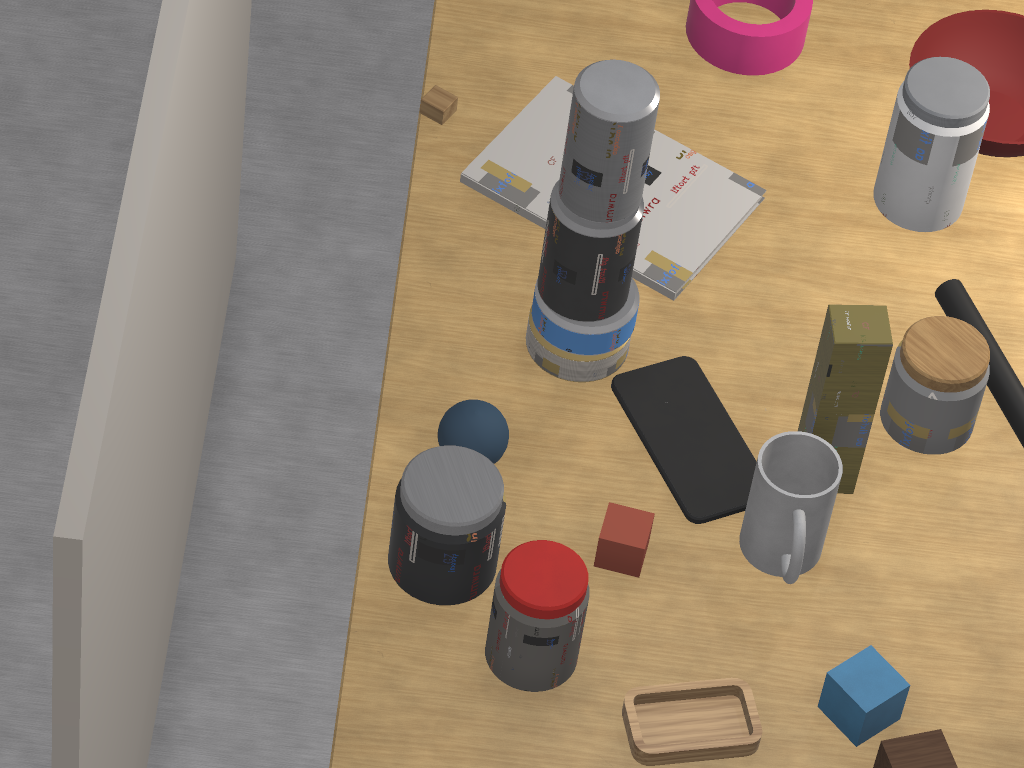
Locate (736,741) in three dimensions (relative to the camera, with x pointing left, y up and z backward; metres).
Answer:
(-0.169, -0.269, -2.867)

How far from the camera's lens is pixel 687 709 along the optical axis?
289.8 centimetres

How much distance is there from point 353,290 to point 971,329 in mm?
1062

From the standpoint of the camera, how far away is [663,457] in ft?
10.00

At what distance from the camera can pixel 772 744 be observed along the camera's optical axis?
2.89 m

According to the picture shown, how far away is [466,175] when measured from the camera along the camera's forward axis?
126.85 inches

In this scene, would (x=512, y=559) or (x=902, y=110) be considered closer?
(x=512, y=559)

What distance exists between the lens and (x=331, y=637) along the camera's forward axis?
3681 mm

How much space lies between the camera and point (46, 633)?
3.65m

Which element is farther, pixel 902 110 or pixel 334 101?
pixel 334 101

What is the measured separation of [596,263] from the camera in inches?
117.73

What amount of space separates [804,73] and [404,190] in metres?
0.81

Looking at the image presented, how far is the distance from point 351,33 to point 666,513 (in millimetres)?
1320

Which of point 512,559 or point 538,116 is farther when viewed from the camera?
point 538,116

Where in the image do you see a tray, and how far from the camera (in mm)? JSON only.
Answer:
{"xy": [691, 721], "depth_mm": 2892}

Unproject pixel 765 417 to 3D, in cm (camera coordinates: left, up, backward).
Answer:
(-20.6, -2.7, -309.6)

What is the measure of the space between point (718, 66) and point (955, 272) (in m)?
0.30

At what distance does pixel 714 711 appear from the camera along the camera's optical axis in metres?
2.90
